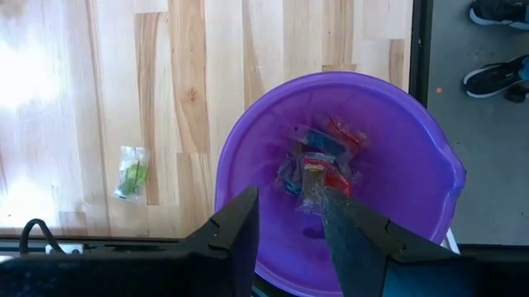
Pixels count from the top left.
Please determine the vector pointing from the gripper's fingertips to the small green sweet, with components in cm along the camera axes (x right, y down, z forward). Answer: (-18.1, 0.7, 22.5)
Identify the purple cup and give its position relative to the camera as x, y, z in cm, using the axes x right, y down, z forward. Answer: (11.2, 1.2, 22.9)
